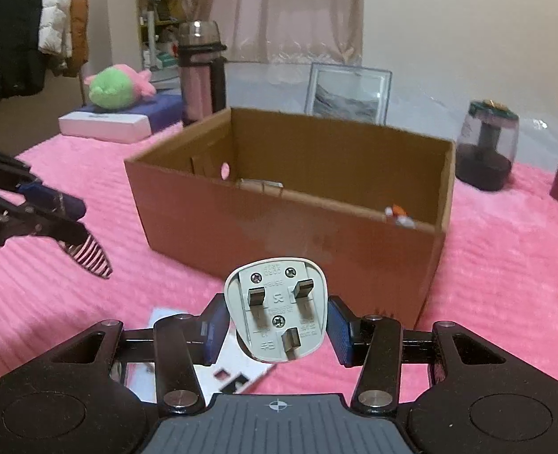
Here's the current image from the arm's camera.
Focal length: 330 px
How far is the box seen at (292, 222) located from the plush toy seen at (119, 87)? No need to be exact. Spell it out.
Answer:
seven hundred seventy-seven millimetres
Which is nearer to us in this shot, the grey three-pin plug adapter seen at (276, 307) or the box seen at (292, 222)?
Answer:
the grey three-pin plug adapter
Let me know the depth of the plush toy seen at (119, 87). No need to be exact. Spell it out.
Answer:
seven hundred seventy-nine millimetres
